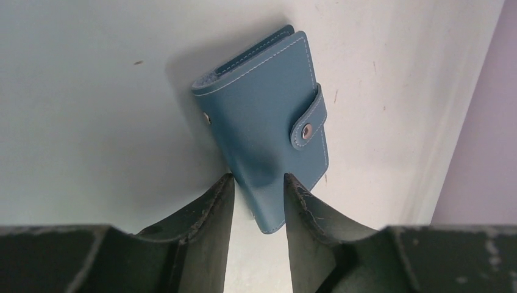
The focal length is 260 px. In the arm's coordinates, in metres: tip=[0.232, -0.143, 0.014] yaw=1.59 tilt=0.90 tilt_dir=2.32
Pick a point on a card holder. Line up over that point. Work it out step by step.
Card holder: pixel (259, 94)
Where the gripper would land: (257, 178)
Offset right in the picture: about -0.001 m
Offset up in the picture: about 0.048 m
Picture right, in the arm's axes = (cos(yaw), sin(yaw)) = (cos(1.59), sin(1.59)) = (-0.019, 1.000)
Picture up, in the arm's axes = (-sin(yaw), cos(yaw)) = (-1.000, -0.019)
Move = offset right * picture right + offset up * picture up = -0.001 * (-0.019, 1.000) + 0.048 * (-1.000, -0.019) = (-0.048, -0.002) m
Goal = tip + move = (0.232, -0.143) + (-0.048, -0.002) = (0.184, -0.145) m
Distance to move = sqrt((-0.048)^2 + (-0.002)^2) = 0.048 m
Lined up to begin with (within 0.02 m)? 0.048 >= 0.02, so no
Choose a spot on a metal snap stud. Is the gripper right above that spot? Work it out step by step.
Metal snap stud: pixel (307, 128)
Where the gripper would land: (257, 178)
Offset right in the picture: about 0.035 m
Offset up in the picture: about 0.024 m
Picture right, in the arm's axes = (cos(yaw), sin(yaw)) = (cos(1.59), sin(1.59)) = (-0.019, 1.000)
Picture up, in the arm's axes = (-sin(yaw), cos(yaw)) = (-1.000, -0.019)
Move = offset right * picture right + offset up * picture up = 0.035 * (-0.019, 1.000) + 0.024 * (-1.000, -0.019) = (-0.025, 0.035) m
Goal = tip + move = (0.232, -0.143) + (-0.025, 0.035) = (0.207, -0.108) m
Distance to move = sqrt((-0.025)^2 + 0.035^2) = 0.043 m
Lined up (within 0.02 m)? 0.043 >= 0.02, so no
